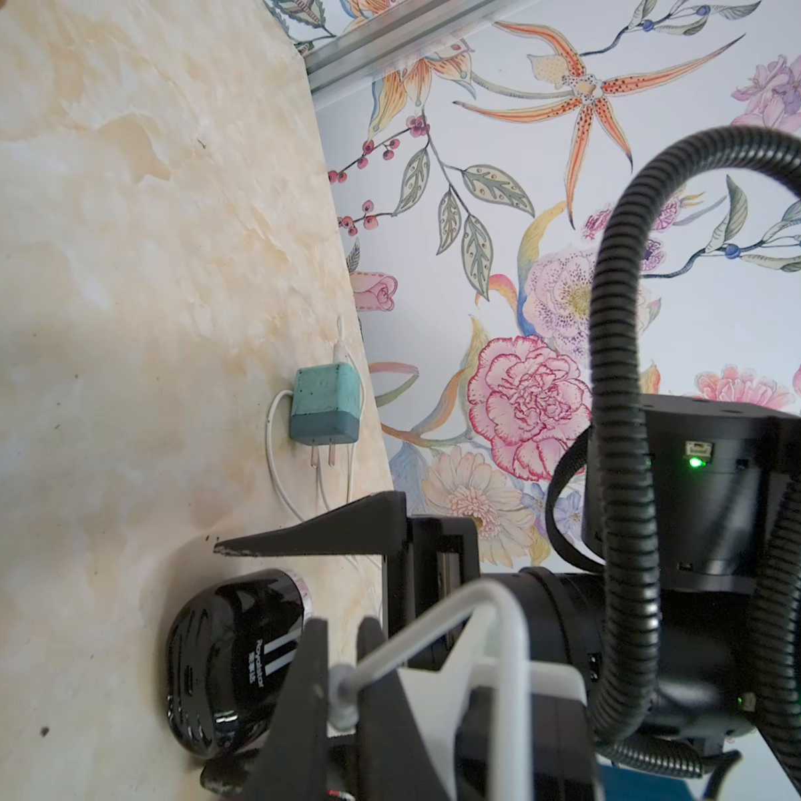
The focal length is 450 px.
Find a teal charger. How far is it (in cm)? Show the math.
Pixel: (326, 388)
Opposite edges: (292, 401), (360, 406)
Size in the image = sqrt((360 - 292)^2 + (406 - 401)^2) = 68 px
Actual size: about 4.5 cm
Depth = focal length * actual size / size in the image = 450 * 4.5 / 68 = 29.8 cm
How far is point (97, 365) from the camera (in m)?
0.170
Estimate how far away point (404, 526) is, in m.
0.161
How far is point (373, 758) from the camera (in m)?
0.061
